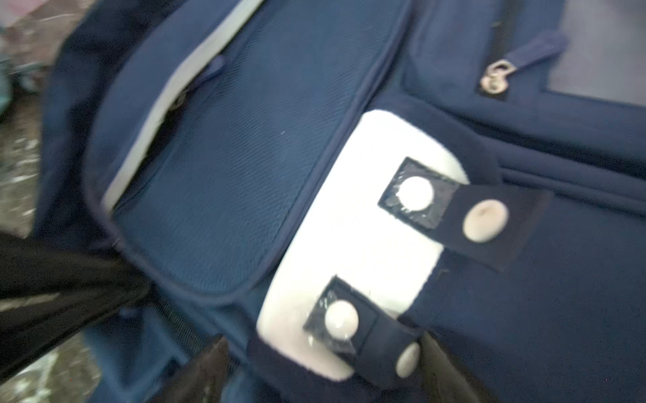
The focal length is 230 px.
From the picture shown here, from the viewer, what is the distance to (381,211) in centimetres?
9.9

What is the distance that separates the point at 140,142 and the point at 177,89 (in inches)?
1.40

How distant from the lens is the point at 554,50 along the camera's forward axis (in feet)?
0.335

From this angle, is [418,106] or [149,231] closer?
[418,106]

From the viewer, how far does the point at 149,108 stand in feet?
0.419

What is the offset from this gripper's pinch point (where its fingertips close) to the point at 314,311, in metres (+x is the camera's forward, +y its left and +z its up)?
(0.001, 0.002, 0.008)

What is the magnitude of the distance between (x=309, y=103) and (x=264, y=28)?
0.059 meters

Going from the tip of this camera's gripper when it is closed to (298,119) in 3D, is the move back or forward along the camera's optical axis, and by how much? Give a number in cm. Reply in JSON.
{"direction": "forward", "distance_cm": 2.1}

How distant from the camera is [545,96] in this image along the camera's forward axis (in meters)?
0.099

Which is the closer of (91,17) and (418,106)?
(418,106)

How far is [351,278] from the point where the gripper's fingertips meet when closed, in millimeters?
24

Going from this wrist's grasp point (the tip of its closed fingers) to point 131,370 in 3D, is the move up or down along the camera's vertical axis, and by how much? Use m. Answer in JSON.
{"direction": "down", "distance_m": 0.036}

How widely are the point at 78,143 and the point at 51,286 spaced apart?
0.268ft

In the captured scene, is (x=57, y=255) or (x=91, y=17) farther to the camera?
(x=91, y=17)

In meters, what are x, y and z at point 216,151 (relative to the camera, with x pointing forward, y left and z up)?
(0.125, 0.057, 0.026)

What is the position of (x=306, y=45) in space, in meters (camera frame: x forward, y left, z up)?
(0.124, 0.008, 0.080)

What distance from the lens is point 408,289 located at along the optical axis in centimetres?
9.5

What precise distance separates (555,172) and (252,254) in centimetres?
13.4

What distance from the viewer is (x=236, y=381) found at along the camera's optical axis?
104mm

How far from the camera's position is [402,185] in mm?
97

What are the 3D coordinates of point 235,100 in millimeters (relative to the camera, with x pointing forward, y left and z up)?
(129, 48, 54)

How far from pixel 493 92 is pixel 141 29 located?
0.207m

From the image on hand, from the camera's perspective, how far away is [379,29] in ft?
0.373

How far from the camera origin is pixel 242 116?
12.5 cm

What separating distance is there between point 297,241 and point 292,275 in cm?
1.4
